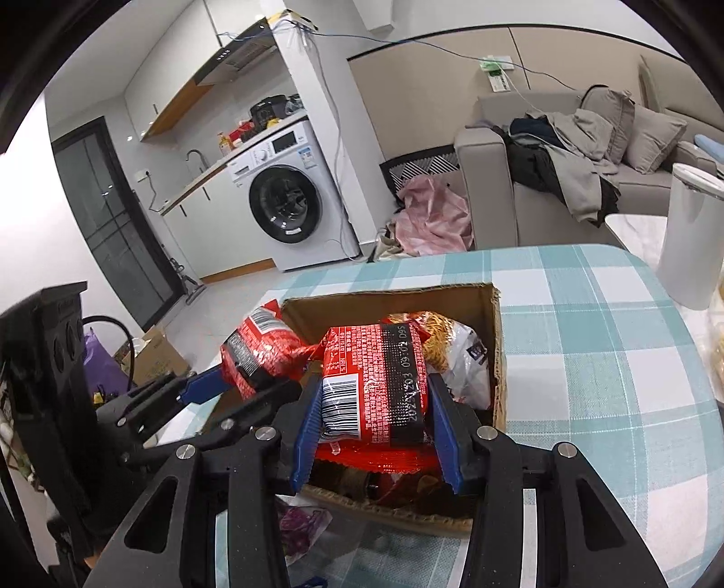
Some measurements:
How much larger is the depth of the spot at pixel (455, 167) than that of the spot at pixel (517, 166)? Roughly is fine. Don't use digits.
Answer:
One hundred one centimetres
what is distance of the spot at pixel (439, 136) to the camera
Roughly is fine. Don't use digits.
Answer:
One hundred ninety-eight centimetres
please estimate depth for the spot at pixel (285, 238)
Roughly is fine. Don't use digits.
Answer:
One hundred ninety-one centimetres
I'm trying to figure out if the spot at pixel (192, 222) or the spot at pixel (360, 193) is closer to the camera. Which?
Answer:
The spot at pixel (360, 193)
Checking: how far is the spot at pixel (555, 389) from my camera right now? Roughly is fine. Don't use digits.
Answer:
Twenty-two centimetres
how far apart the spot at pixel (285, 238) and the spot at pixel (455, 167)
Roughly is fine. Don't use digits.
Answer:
One hundred forty-four centimetres
